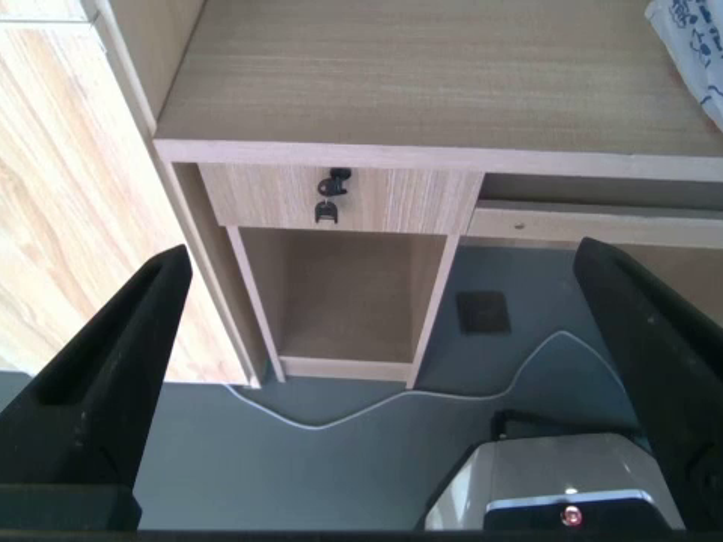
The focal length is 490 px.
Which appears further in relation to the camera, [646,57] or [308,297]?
[308,297]

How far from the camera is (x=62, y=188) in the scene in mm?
476

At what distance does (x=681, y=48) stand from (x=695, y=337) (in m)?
0.51

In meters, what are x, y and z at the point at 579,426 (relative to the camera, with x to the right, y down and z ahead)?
(0.423, 0.306, 0.975)

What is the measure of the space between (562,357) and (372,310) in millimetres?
425

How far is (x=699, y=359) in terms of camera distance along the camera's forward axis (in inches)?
3.61

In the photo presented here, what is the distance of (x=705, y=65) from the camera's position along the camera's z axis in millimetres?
453

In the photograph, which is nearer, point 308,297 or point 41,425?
point 41,425

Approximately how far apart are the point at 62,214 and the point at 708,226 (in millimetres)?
699

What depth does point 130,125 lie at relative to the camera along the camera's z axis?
1.350 feet

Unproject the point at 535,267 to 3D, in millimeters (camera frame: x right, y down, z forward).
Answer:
(399, -8, 1161)

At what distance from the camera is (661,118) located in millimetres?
475

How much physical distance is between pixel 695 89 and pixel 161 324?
538 millimetres

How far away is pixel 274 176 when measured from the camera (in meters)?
0.48

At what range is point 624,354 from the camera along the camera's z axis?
112 millimetres

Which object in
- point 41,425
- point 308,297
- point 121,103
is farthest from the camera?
point 308,297

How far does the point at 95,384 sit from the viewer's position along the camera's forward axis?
3.20 inches
